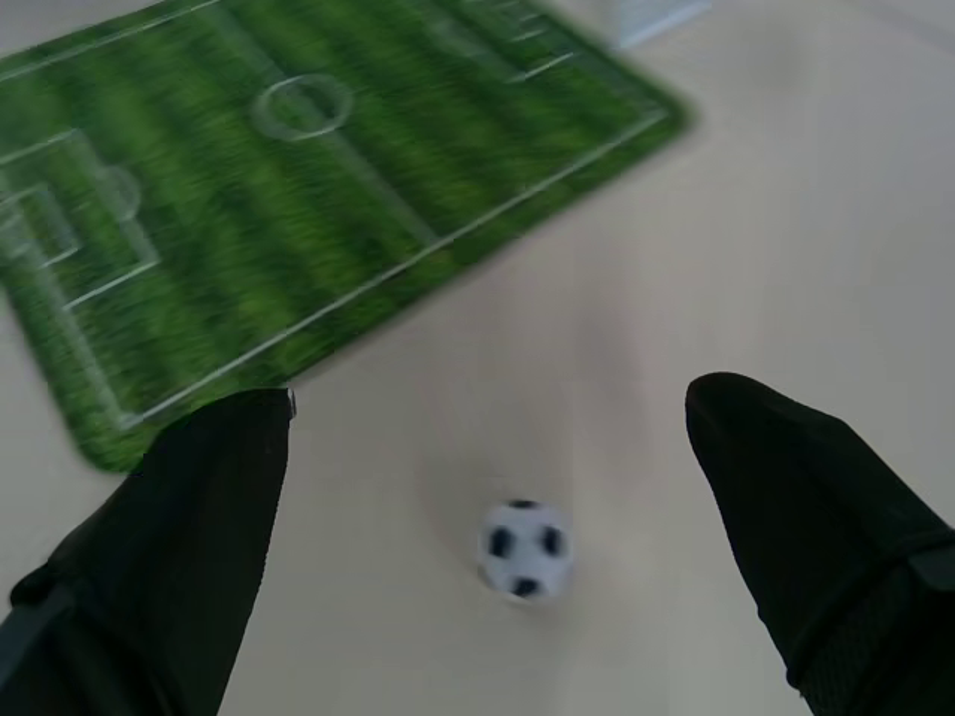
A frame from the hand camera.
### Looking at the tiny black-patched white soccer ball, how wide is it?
22 mm

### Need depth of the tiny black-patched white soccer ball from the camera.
138 mm

